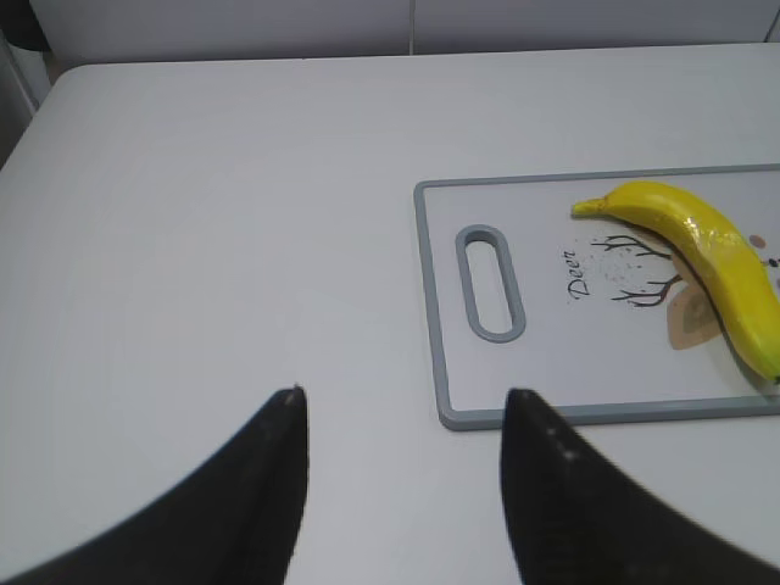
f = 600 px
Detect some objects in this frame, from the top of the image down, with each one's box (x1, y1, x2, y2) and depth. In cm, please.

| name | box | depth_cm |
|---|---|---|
| white cutting board | [416, 169, 780, 428] | 42.2 |
| yellow banana | [573, 180, 780, 383] | 40.2 |

